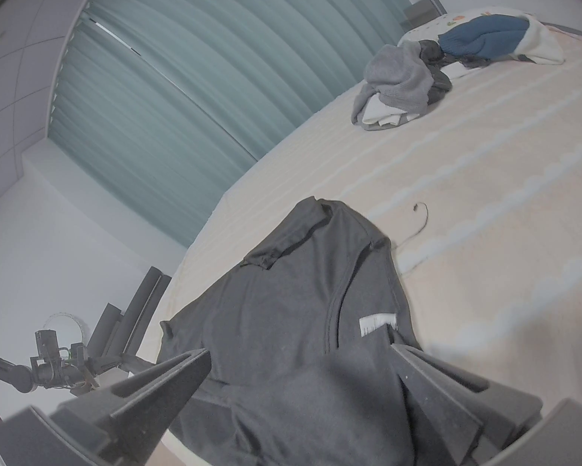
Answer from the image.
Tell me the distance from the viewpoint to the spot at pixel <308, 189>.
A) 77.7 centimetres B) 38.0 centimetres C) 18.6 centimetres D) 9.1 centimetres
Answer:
B
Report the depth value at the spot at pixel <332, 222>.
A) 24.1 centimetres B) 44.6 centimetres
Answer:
A
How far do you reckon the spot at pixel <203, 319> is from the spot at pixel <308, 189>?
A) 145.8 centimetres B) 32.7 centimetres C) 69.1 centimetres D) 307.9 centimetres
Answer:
B
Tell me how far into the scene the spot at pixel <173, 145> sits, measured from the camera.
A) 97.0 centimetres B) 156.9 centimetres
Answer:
B
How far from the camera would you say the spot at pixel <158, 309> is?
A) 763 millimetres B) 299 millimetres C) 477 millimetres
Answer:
A
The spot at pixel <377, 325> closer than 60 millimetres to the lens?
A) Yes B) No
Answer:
B
